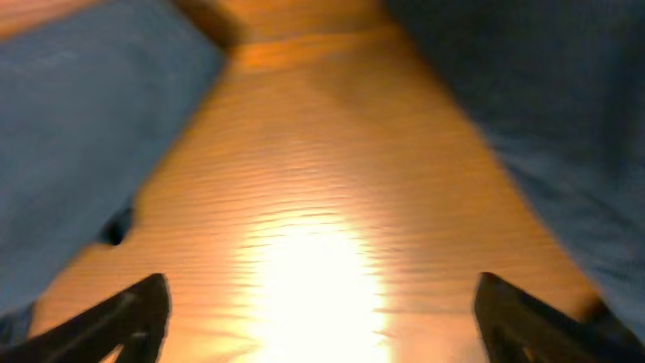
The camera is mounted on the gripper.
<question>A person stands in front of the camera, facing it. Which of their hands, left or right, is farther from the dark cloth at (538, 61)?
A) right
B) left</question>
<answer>A)</answer>
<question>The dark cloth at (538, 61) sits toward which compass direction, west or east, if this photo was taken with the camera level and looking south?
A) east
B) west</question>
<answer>B)</answer>
